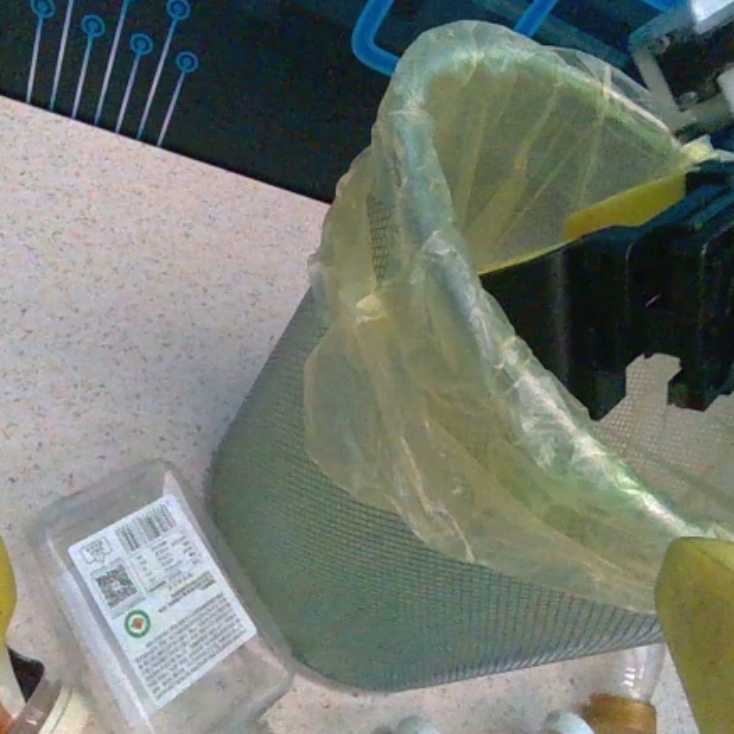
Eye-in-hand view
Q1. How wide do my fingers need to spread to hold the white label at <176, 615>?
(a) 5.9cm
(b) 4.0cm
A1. a

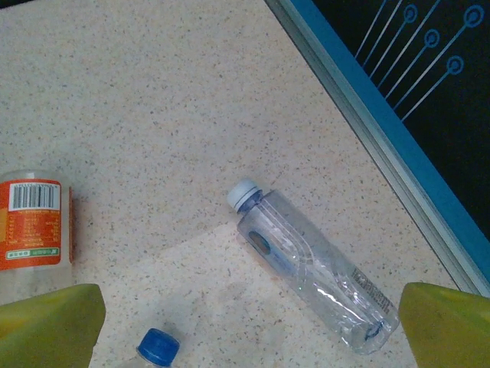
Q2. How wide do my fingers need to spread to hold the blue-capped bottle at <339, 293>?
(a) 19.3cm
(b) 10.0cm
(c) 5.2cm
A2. c

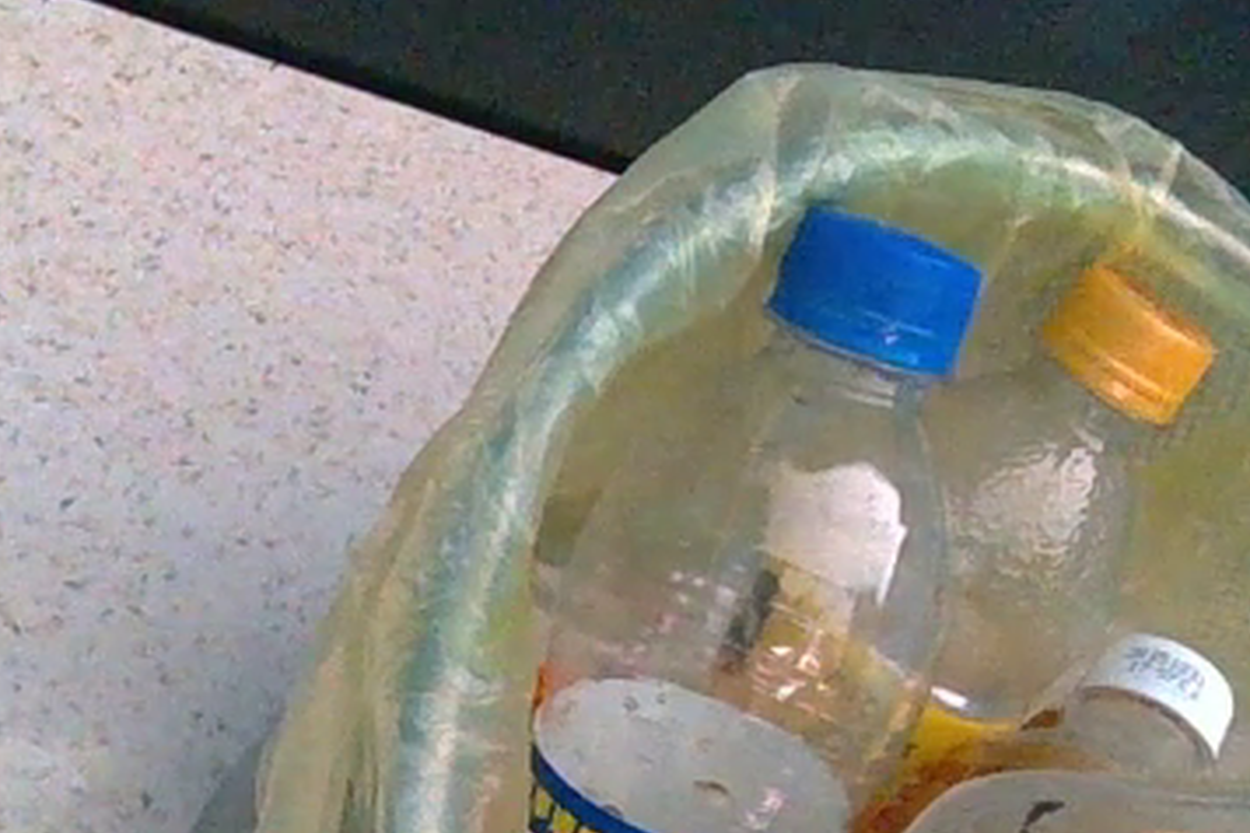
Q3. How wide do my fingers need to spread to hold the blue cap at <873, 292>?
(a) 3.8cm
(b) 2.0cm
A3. b

